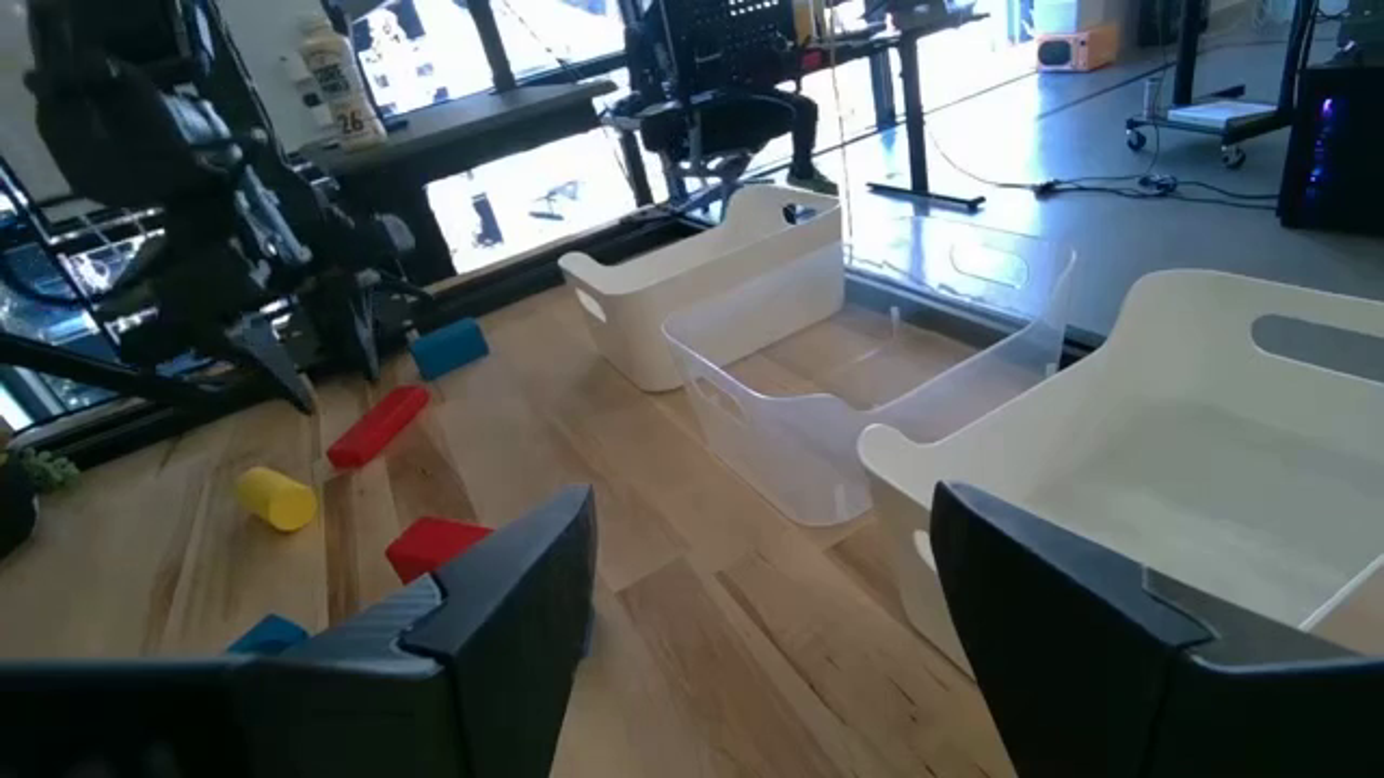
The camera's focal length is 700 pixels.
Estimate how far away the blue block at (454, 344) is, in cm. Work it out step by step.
Physical size ≈ 6.1 cm
Edges: (417, 362), (481, 332)
Size in the image = √((481 − 417)² + (362 − 332)²) = 71 px
Depth = focal length × physical size / size in the image = 700 × 6.1 / 71 = 60.1 cm
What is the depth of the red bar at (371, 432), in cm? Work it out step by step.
Physical size ≈ 8.9 cm
Edges: (336, 466), (419, 387)
Size in the image = √((419 − 336)² + (466 − 387)²) = 115 px
Depth = focal length × physical size / size in the image = 700 × 8.9 / 115 = 54.2 cm
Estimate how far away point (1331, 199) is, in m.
2.269
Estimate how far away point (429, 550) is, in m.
0.339
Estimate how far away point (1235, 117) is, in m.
3.027
